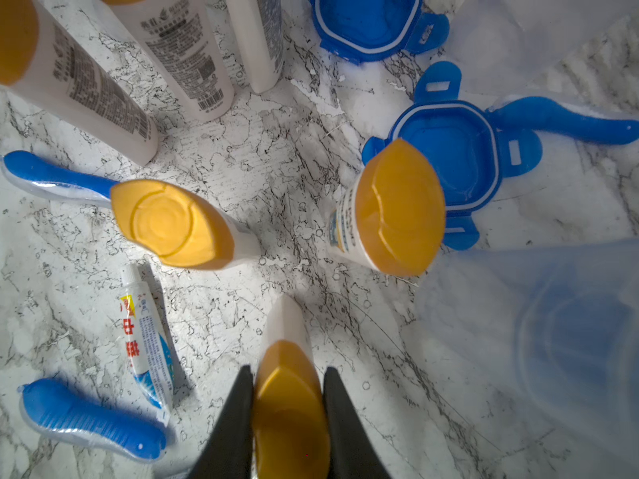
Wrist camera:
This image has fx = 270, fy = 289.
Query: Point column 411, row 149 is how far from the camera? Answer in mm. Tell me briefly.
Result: Somewhere near 90 mm.
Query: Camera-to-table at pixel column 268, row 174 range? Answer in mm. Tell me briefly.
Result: 206 mm from the camera.
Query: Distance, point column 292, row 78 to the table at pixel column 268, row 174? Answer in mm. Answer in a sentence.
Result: It comes to 77 mm.
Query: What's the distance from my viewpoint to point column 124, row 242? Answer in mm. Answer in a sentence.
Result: It's roughly 191 mm from the lens.
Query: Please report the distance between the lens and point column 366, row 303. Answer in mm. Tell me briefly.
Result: Around 208 mm.
